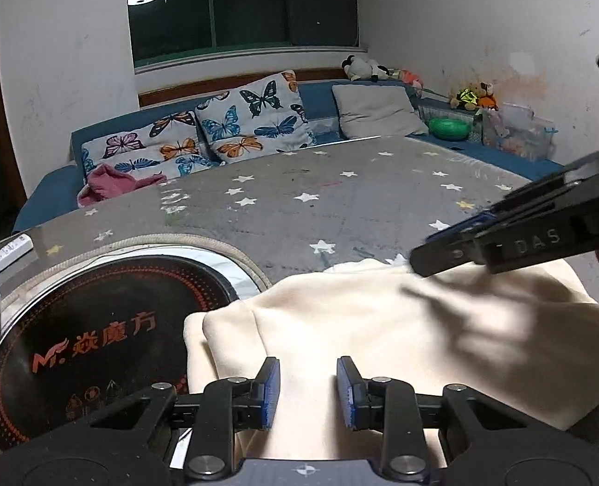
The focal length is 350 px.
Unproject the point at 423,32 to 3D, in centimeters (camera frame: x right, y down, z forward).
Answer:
(96.5, -171.5, 222.9)

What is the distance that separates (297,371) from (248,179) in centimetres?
35.8

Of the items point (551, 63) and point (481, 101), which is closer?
point (551, 63)

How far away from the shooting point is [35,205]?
95.5cm

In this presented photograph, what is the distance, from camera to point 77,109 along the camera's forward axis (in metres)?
1.494

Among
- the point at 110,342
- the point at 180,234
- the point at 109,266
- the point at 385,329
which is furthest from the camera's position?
the point at 180,234

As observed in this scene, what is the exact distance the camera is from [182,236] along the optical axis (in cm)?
33.7

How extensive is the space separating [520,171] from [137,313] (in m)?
1.773

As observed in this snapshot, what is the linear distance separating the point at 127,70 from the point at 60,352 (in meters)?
1.903

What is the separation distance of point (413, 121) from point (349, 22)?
1.472 meters

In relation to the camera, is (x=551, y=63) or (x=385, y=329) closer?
(x=385, y=329)

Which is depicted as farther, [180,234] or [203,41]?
[203,41]

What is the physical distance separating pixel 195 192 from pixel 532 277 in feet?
1.328

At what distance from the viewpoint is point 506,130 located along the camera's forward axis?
66.61 inches

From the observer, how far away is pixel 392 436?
6.5cm

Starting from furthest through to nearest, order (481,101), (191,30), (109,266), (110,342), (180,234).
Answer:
(191,30) → (481,101) → (180,234) → (109,266) → (110,342)

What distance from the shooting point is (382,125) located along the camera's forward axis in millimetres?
2078

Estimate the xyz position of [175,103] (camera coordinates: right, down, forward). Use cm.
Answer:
(-67.6, -78.0, 168.6)

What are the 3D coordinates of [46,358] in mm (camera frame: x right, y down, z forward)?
(-195, 81, 197)

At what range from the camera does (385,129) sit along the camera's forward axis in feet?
6.791

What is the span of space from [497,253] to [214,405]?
13.3 cm

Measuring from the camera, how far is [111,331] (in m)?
0.223

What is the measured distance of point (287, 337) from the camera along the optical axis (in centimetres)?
18.3
